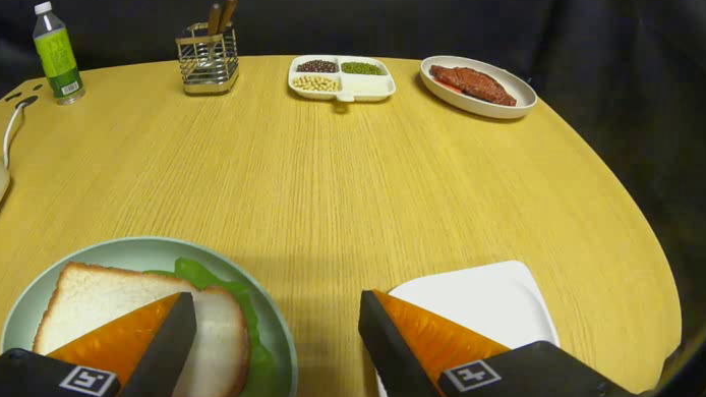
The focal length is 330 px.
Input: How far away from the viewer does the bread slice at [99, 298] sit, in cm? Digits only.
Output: 14.6
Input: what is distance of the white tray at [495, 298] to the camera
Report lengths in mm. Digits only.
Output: 222
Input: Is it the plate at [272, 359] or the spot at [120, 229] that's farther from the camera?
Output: spot at [120, 229]
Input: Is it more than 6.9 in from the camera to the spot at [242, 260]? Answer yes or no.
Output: Yes
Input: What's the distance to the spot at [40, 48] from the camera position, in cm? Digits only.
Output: 30.0
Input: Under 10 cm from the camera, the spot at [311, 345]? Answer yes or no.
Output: No
